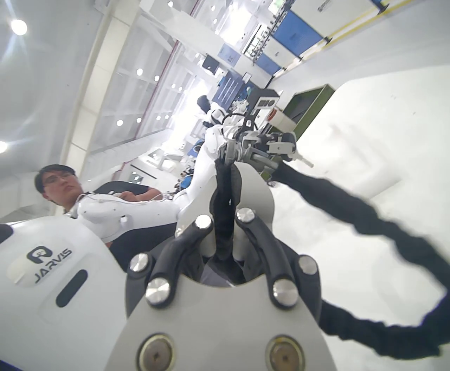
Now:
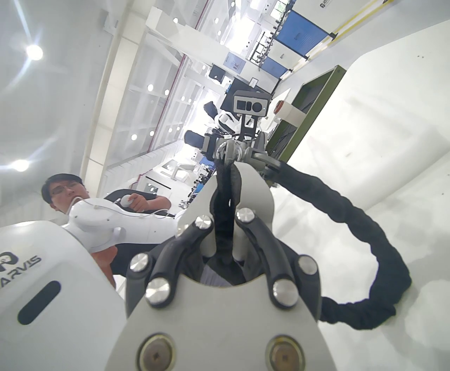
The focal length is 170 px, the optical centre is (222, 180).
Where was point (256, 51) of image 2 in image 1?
[251, 44]
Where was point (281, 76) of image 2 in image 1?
[274, 74]
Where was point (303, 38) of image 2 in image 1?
[299, 39]
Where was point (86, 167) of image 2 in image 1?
[67, 152]
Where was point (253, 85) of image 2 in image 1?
[246, 80]
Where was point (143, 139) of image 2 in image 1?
[129, 126]
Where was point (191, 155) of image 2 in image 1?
[179, 145]
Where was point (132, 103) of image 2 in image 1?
[119, 87]
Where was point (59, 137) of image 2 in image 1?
[41, 118]
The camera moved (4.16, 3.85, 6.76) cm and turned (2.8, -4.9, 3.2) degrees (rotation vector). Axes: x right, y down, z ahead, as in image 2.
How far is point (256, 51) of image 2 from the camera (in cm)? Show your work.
Match in image 1: (251, 44)
Lens distortion: too large to triangulate
Depth by eye ≈ 528.3 cm
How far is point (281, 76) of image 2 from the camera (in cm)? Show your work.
Match in image 1: (274, 74)
Lens distortion: small
Without the rotation = (274, 74) rotated by (-2.8, 4.9, -3.2) degrees = (283, 79)
Shift in y = 79 − 76 = 3 px, too small to triangulate
Depth by eye ≈ 522.3 cm
